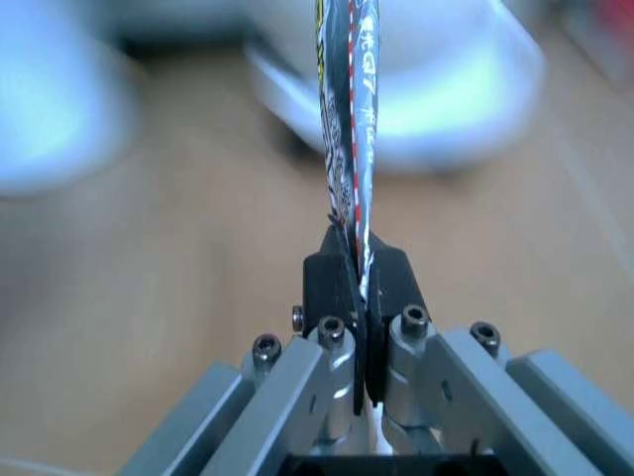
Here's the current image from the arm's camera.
1. Where along the depth axis is the point at 372,374, counting from the camera?
9.9 cm
2. Checking: how far is the point at 417,249 from my camera right now?
44.7 cm
3. At what distance from the camera does the point at 478,117 appear?
39.4 cm
4. Find the distance between the point at 547,276 and the point at 484,87.
18.8 cm
